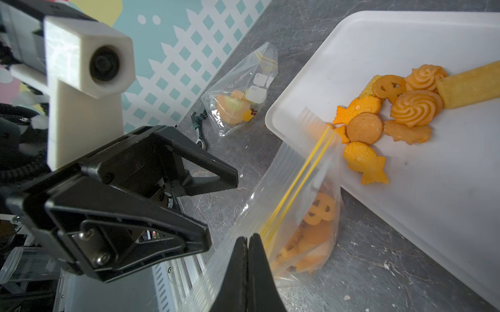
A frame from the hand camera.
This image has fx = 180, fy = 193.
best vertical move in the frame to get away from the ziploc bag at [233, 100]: down
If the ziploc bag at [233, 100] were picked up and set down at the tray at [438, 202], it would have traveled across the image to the right.
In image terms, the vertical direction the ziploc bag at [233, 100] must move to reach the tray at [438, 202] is down.
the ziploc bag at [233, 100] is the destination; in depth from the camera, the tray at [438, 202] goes farther
